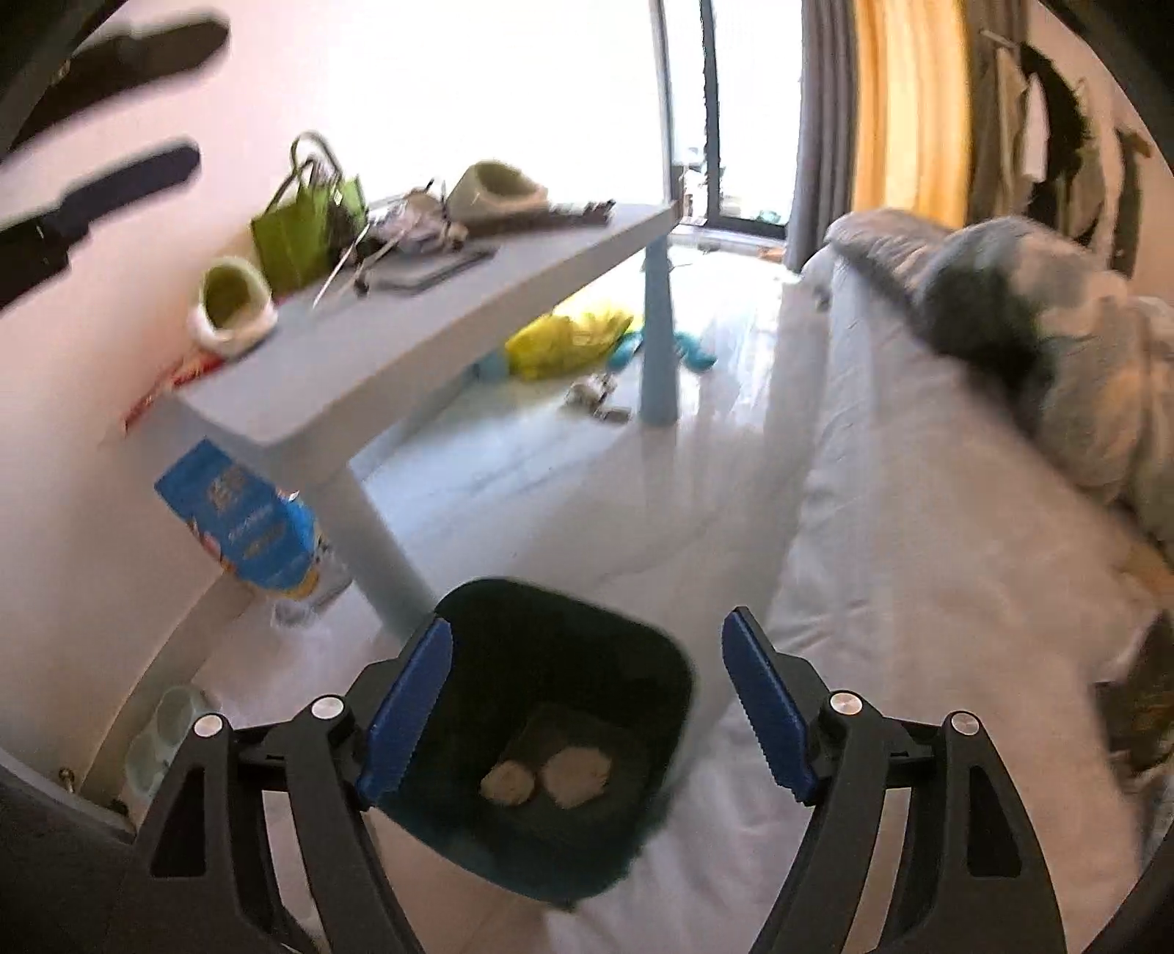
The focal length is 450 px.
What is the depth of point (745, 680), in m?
0.096
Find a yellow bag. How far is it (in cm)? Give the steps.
Pixel: (552, 346)
Edges: (566, 313), (577, 369)
Apparent size = √((577 - 566)² + (369 - 313)²) = 57 px
Physical size ≈ 14.3 cm
Depth = focal length × physical size / apparent size = 450 × 14.3 / 57 = 112.9 cm
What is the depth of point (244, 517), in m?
0.546
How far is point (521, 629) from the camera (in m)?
0.408
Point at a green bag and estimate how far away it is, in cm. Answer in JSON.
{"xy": [291, 236], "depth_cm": 48.8}
